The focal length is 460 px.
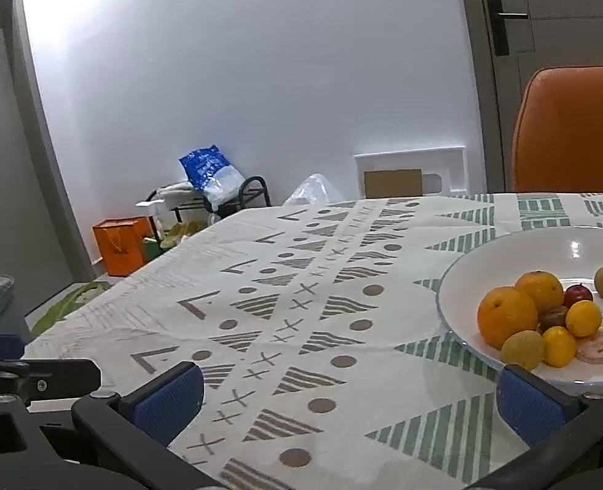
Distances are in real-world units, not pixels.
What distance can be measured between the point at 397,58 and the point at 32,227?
2.32 meters

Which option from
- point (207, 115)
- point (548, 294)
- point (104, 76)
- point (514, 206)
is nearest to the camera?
point (548, 294)

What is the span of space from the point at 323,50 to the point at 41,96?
1.81 metres

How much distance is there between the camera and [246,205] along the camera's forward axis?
215.0 cm

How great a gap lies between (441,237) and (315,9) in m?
1.58

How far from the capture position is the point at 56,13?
2317 millimetres

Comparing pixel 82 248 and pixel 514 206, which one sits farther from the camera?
pixel 82 248

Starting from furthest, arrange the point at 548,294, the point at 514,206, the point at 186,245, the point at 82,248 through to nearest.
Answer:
the point at 82,248 → the point at 186,245 → the point at 514,206 → the point at 548,294

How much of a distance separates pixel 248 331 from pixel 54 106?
274.4 centimetres

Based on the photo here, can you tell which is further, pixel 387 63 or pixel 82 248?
pixel 82 248

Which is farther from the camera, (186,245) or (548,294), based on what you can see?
(186,245)

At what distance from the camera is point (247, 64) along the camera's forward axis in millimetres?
1952

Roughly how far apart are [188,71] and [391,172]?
1.12 metres

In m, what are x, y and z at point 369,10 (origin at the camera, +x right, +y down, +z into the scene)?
(0.249, -0.926, 1.628)

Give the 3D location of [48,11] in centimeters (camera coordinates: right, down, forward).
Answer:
(-164.3, -146.8, 232.0)

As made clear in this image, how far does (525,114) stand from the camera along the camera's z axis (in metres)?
0.69

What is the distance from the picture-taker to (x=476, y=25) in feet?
4.83

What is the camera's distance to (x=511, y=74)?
1489mm

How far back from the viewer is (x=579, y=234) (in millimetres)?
337

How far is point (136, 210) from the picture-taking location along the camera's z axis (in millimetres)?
2336

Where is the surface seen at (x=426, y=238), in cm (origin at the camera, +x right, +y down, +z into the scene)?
(13.3, -0.8, 48.0)

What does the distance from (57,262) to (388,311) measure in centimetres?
287.0

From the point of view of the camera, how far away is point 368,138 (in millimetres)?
1854
